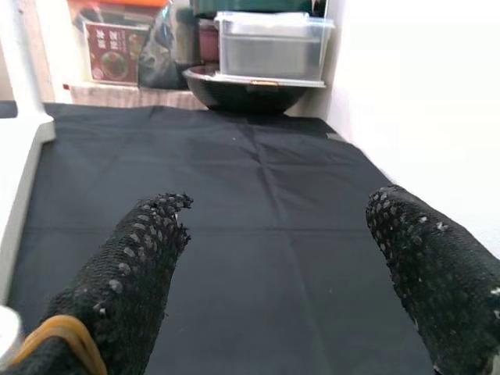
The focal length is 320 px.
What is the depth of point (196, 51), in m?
1.046
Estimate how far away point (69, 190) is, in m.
0.384
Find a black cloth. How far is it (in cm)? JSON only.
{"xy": [282, 288], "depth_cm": 26.3}
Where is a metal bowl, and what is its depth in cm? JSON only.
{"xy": [259, 97], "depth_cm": 77.3}
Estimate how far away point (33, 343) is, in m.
0.050
